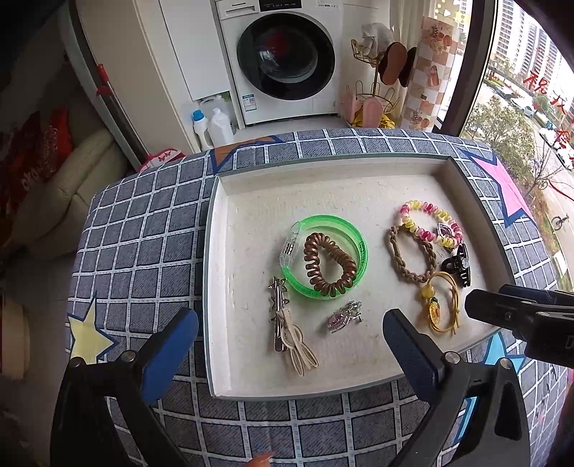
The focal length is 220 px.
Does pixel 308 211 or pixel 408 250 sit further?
pixel 308 211

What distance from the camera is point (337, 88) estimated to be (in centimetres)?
103.5

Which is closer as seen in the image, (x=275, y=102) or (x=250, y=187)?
(x=250, y=187)

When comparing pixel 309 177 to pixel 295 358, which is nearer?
pixel 295 358

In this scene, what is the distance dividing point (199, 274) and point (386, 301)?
6.96 inches

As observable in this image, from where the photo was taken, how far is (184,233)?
0.230m

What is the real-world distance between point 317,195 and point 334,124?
1.200 meters

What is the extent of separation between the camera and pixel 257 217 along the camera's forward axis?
0.227 metres

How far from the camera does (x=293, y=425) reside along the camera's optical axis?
0.136 m

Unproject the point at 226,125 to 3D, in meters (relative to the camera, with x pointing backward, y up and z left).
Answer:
(-1.051, 0.660, 0.346)

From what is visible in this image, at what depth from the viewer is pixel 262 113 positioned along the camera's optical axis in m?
1.143

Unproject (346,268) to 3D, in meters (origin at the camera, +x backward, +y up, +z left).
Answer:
(-0.168, -0.018, -0.044)

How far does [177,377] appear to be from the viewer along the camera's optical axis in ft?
0.523

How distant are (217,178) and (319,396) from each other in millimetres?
218

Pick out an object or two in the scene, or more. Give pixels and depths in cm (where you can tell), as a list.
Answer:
- pink-yellow bead bracelet [431,223]
- shallow white tray [230,223]: 22.7 cm
- shoe rack [375,82]: 92.8 cm
- washing machine [287,58]: 76.5 cm
- brown spiral hair tie [328,266]
- blue checked cloth [144,252]: 22.5 cm

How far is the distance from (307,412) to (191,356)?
11.2 centimetres

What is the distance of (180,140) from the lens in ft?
2.971

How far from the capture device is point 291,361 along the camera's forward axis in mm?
160
